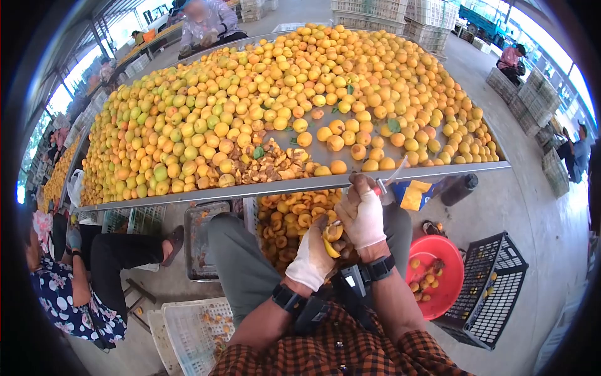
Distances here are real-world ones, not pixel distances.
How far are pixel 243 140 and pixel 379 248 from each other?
452 millimetres

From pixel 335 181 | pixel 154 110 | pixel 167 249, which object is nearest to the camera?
pixel 335 181

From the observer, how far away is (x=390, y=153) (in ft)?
1.794

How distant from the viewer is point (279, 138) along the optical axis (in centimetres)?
58.8

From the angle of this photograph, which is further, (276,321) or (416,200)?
(416,200)

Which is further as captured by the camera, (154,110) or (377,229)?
(154,110)

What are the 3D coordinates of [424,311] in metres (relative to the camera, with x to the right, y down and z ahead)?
(0.514, 0.561, 0.621)

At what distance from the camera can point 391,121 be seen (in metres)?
0.517

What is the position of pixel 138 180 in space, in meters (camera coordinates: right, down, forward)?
(-0.577, -0.024, 0.446)

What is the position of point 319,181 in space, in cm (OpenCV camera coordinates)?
(1.8, -1.4, 43.7)

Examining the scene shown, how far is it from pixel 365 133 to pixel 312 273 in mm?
397

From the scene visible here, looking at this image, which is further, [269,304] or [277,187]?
[277,187]

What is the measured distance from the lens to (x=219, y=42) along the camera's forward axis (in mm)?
1033

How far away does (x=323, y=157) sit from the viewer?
21.24 inches

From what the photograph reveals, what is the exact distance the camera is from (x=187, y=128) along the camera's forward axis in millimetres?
479

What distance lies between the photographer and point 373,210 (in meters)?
0.312

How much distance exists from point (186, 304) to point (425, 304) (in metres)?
0.994

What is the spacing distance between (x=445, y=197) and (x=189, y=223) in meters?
1.382

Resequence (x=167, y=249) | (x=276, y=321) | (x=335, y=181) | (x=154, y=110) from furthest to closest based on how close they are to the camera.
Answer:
1. (x=167, y=249)
2. (x=154, y=110)
3. (x=335, y=181)
4. (x=276, y=321)

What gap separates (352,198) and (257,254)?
27.9 cm

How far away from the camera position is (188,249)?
0.795m

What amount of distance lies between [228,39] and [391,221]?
1.561 metres

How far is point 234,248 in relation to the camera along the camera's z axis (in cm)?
39.4
